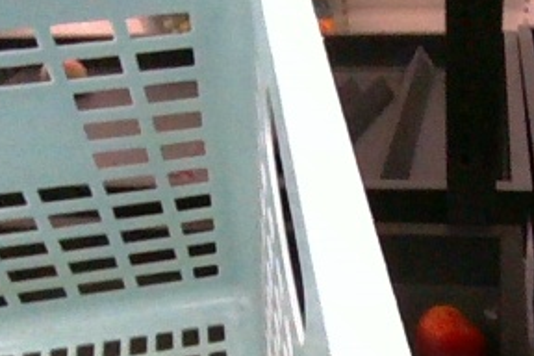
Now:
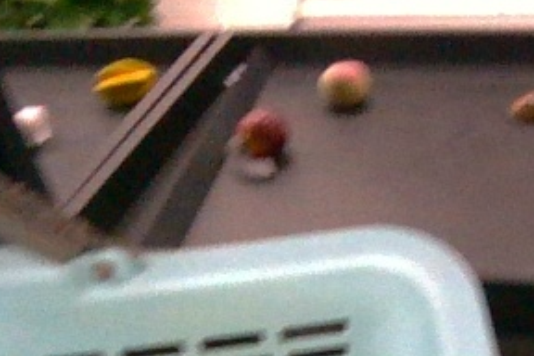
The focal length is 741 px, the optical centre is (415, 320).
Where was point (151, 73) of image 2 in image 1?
hidden
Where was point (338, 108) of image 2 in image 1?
hidden
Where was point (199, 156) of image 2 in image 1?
hidden
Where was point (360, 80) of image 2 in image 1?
hidden
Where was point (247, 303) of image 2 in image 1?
out of view
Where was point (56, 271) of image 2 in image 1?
out of view
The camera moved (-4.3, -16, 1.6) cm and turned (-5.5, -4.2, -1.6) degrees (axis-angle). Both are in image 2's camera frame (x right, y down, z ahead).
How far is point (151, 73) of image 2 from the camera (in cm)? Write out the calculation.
In image 1: hidden, so can't triangulate
Depth ≈ 139.4 cm
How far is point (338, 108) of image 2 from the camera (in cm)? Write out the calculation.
In image 1: hidden, so can't triangulate
Depth ≈ 134.9 cm
